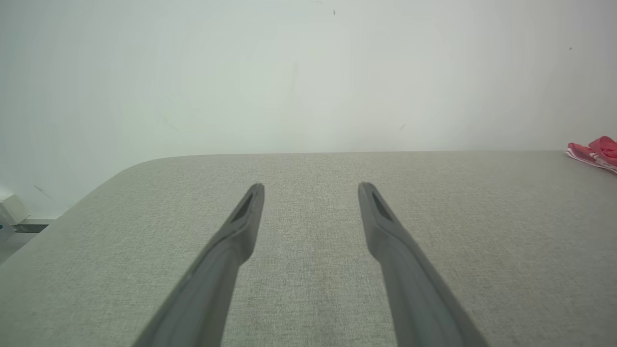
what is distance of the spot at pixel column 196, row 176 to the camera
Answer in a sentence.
The camera is separated from the spot at pixel column 196, row 176 by 37 centimeters.
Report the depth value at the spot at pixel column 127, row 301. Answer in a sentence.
The z-distance from the camera to the spot at pixel column 127, row 301 is 19 centimeters.
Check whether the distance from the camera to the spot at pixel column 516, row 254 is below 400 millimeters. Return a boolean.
true
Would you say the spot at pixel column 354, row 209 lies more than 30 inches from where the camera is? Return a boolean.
false
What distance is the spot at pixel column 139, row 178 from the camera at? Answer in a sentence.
From the viewpoint of this photo, the spot at pixel column 139, row 178 is 38 centimeters away.
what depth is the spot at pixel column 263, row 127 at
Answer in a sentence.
The distance from the camera to the spot at pixel column 263, row 127 is 60 centimeters.
